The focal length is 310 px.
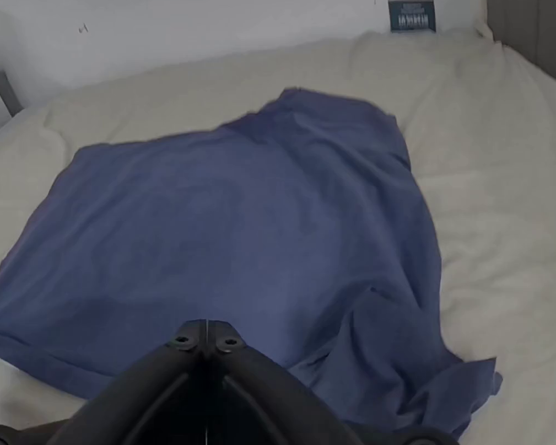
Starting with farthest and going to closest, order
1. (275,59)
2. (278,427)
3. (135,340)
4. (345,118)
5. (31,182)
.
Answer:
(275,59) → (31,182) → (345,118) → (135,340) → (278,427)

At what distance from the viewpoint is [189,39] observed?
1006 mm

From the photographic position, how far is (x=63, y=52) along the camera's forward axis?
3.359 feet

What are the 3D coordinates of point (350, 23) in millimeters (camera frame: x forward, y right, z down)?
(941, 287, -674)

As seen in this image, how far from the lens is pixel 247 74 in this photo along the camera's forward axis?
77.3 cm

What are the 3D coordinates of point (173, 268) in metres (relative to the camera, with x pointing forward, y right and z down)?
(0.343, -0.118, 0.055)

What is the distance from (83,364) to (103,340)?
35 mm

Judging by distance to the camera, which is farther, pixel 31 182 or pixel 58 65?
pixel 58 65

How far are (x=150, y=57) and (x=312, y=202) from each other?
3.491ft

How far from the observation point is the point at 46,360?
10.30 inches

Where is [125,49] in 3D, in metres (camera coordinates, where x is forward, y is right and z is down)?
(1.029, -0.595, -0.706)

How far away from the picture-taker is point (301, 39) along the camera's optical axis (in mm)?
998

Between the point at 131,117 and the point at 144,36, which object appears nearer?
the point at 131,117

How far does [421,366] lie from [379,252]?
0.13m

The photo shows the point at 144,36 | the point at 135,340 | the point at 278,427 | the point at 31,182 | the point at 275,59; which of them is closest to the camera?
the point at 278,427

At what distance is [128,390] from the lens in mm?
64

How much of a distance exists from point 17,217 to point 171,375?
0.60 metres

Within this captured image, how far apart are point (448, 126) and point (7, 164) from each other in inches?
41.08

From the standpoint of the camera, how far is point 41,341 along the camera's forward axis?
27.9cm

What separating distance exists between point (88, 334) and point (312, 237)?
27.1 cm

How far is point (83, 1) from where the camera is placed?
2.833 ft

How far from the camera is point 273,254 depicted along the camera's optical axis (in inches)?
13.50

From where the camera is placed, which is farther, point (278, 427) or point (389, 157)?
point (389, 157)
